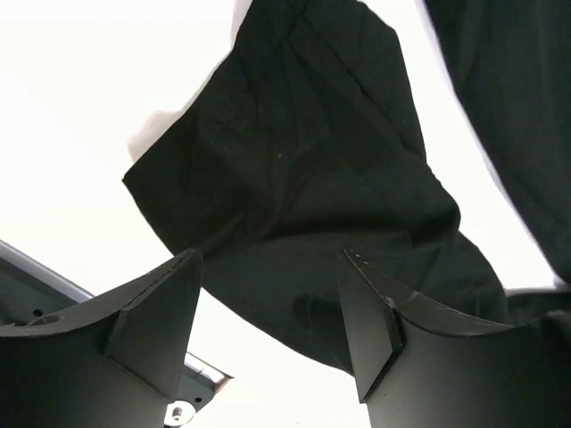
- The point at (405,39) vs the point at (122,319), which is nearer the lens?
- The point at (122,319).
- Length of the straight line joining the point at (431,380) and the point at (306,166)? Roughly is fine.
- 18 cm.
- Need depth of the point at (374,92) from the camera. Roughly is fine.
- 21 cm.
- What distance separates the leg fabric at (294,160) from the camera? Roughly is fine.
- 22 cm.
